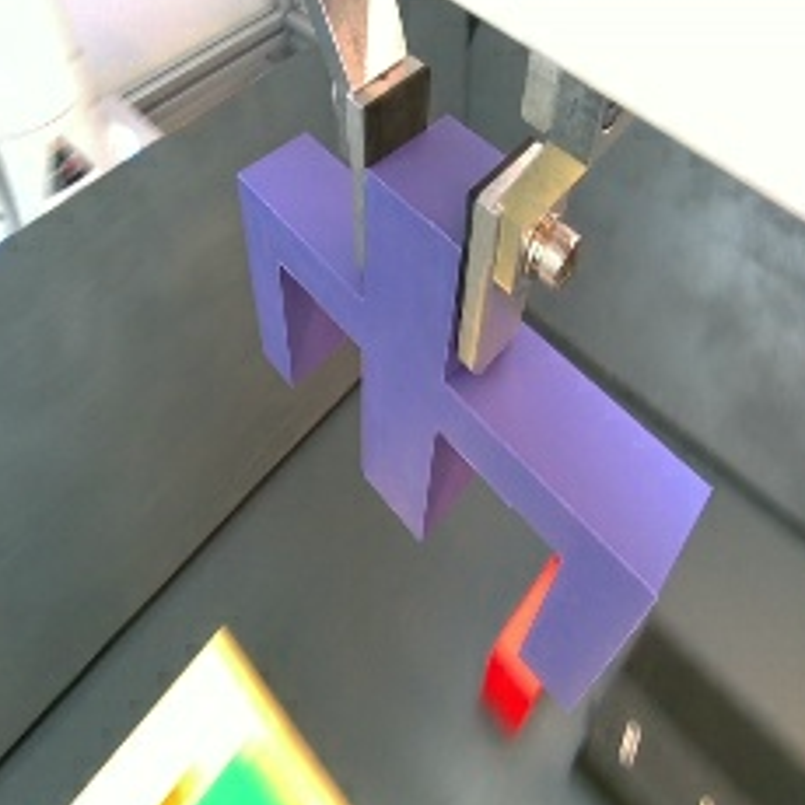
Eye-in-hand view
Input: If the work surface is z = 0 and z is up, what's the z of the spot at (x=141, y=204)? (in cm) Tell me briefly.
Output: Measured up from the work surface, the spot at (x=141, y=204) is at 15.1 centimeters.
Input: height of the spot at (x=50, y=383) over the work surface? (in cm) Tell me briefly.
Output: The spot at (x=50, y=383) is 11.2 centimeters above the work surface.
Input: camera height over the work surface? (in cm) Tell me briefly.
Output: The camera is 38.7 centimeters above the work surface.
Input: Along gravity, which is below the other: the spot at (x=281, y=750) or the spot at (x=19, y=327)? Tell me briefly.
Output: Of the spot at (x=281, y=750) and the spot at (x=19, y=327), the spot at (x=281, y=750) is lower.
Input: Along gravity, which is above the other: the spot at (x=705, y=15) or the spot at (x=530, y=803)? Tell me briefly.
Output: The one that's higher is the spot at (x=705, y=15).
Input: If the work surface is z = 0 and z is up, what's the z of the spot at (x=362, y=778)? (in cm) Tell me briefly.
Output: Measured up from the work surface, the spot at (x=362, y=778) is at 0.0 centimeters.
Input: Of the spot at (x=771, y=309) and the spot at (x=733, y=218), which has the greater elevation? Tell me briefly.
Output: Of the spot at (x=771, y=309) and the spot at (x=733, y=218), the spot at (x=733, y=218) is higher.
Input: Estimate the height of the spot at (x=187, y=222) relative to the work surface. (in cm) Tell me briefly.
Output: The spot at (x=187, y=222) is 13.3 centimeters above the work surface.
